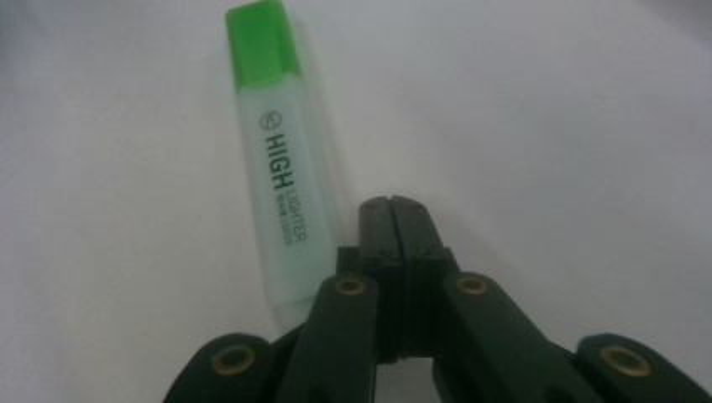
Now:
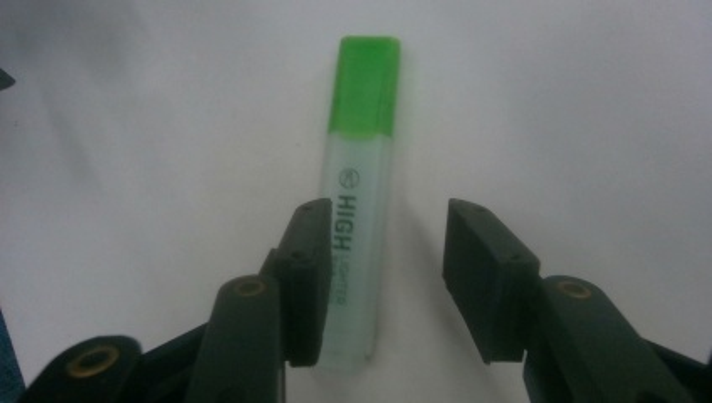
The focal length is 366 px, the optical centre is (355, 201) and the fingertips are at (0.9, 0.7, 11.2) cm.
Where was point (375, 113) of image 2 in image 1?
[278, 60]
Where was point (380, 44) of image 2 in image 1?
[264, 4]
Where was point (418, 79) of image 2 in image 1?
[312, 46]
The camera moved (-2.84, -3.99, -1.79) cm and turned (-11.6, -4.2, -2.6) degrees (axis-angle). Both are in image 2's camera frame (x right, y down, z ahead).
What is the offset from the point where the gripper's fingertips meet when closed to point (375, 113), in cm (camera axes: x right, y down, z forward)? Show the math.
Same point in image 1: (278, 60)
Lens distortion: small
Without the rotation = (278, 60) rotated by (11.6, 4.2, 2.6) degrees = (308, -34)
Parallax in y = -34 - 113 = -147 px
Pixels from centre = -34 - 201 = -235 px
Depth = (focal length · move down - pixels from centre · move ahead) / parallax = (366 · (-3.99) - (-235) · (-1.79)) / (-147) = (-1460.34 - 420.65) / (-147) = -1880.99 / (-147) = 12.8 cm
Right of the camera = (x - centre x) · depth / focal length = (375 - 355) · 12.8 / 366 = 0.7 cm
Down from the camera = (y - centre y) · depth / focal length = (113 - 201) · 12.8 / 366 = -3.1 cm
Offset = (right, down, depth) - fingertips = (0.7, -3.1, 12.8) - (0.9, 0.7, 11.2) = (-0.2, -3.8, 1.6) cm
Would closing now pinch that exact spot? no
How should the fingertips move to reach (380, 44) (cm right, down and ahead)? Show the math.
Same point in image 1: (264, 4)
Lens distortion: small
Without the rotation = (264, 4) rotated by (11.6, 4.2, 2.6) degrees = (293, -105)
Parallax in y = -105 - 44 = -149 px
Pixels from centre = -105 - 201 = -306 px
Depth = (focal length · move down - pixels from centre · move ahead) / parallax = (366 · (-3.99) - (-306) · (-1.79)) / (-149) = (-1460.34 - 547.74) / (-149) = -2008.08 / (-149) = 13.5 cm
Right of the camera = (x - centre x) · depth / focal length = (380 - 355) · 13.5 / 366 = 0.9 cm
Down from the camera = (y - centre y) · depth / focal length = (44 - 201) · 13.5 / 366 = -5.8 cm
Offset = (right, down, depth) - fingertips = (0.9, -5.8, 13.5) - (0.9, 0.7, 11.2) = (0.0, -6.5, 2.3) cm
Would closing now pinch that exact spot? no
